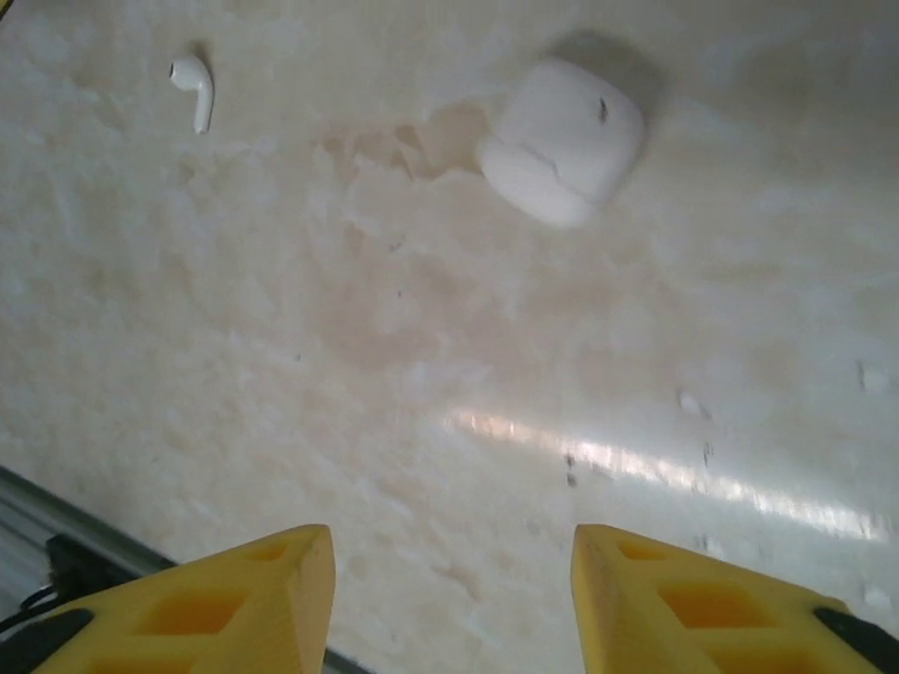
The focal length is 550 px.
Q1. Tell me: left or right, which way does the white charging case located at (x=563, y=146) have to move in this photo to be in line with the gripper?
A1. left

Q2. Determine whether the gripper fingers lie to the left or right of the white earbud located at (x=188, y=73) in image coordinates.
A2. right

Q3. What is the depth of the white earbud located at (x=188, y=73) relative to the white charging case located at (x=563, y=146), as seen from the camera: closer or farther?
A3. farther

